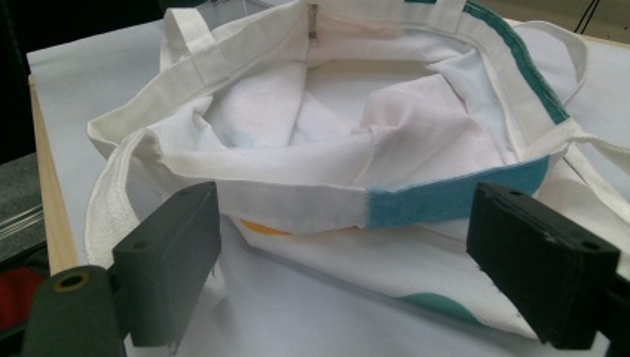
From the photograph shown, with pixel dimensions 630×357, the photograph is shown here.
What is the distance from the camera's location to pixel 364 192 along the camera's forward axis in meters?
0.139

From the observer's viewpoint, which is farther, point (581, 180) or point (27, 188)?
point (27, 188)

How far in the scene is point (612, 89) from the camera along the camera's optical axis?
0.901 feet

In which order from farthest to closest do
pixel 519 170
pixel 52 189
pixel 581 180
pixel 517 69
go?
pixel 52 189, pixel 517 69, pixel 581 180, pixel 519 170

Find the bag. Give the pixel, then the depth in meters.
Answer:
[357,149], 0.150 meters

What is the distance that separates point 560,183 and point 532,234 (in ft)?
0.478

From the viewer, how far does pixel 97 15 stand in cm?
70.4

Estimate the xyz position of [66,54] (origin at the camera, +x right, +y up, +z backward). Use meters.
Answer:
(-0.352, 0.175, -0.455)

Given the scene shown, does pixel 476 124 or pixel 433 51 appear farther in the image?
pixel 433 51

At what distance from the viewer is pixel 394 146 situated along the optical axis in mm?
153

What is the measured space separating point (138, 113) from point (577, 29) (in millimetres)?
1565

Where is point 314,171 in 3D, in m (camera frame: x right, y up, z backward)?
(0.000, 0.003, -0.152)

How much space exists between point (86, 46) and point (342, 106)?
42.1 cm

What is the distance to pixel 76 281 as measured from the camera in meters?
0.063

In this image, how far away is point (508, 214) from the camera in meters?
0.080

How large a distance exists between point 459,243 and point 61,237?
0.254m

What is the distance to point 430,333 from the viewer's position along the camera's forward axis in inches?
5.83

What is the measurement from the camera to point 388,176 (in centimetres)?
15.9
